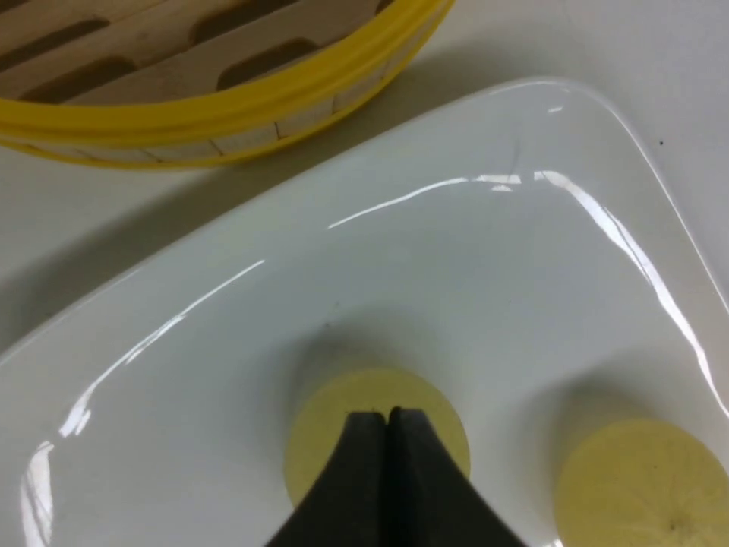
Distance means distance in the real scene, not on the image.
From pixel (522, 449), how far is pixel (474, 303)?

~0.053 m.

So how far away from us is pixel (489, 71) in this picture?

~0.238 m.

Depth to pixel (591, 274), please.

~0.234 m.

